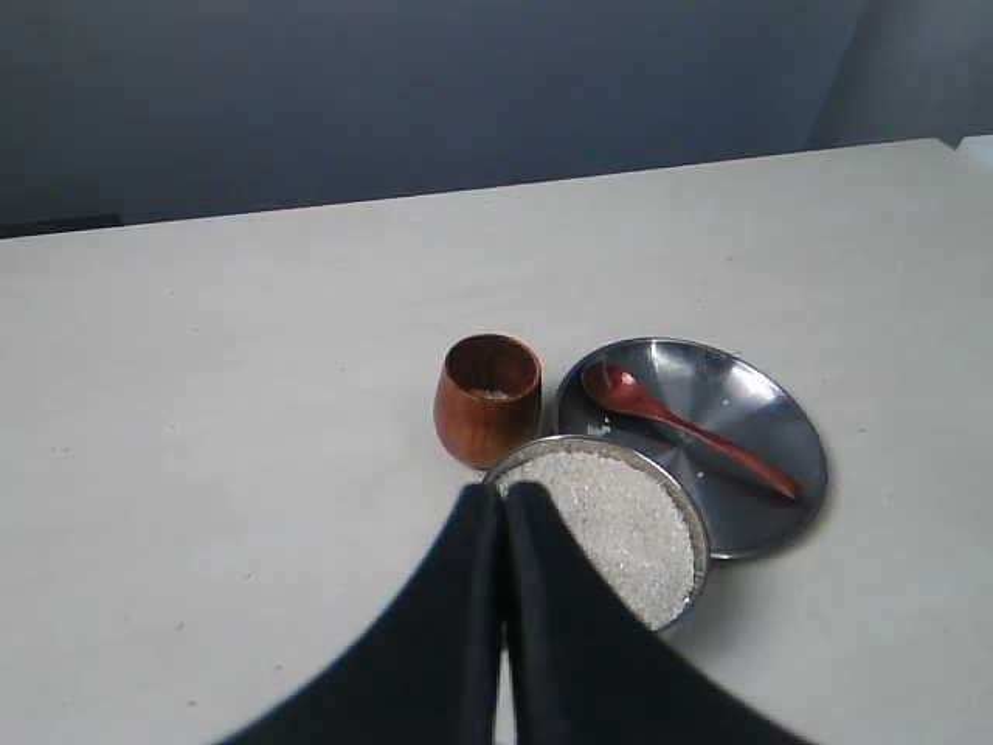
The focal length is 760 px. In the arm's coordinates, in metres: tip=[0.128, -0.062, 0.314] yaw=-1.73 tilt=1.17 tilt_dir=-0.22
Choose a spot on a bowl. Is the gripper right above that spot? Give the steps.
Bowl: at (694, 533)
Where the gripper would land: below the image
Gap right in the image ≈ 0.155 m
Gap up in the image ≈ 0.184 m
Image right, in the arm's axes = (cos(yaw), sin(yaw)) = (cos(-1.73), sin(-1.73)) = (-0.159, -0.987)
Image up, in the arm's axes = (-sin(yaw), cos(yaw)) = (0.987, -0.159)
Move = gap right · image right + gap up · image up = 0.155 · (-0.159, -0.987) + 0.184 · (0.987, -0.159) = (0.157, -0.182) m
New position = tip + move = (0.128, -0.062) + (0.157, -0.182) = (0.285, -0.244) m
Length of the move = √(0.157² + (-0.182)²) = 0.240 m
Lined up (within 0.02 m)? 0.240 ≥ 0.02, so no
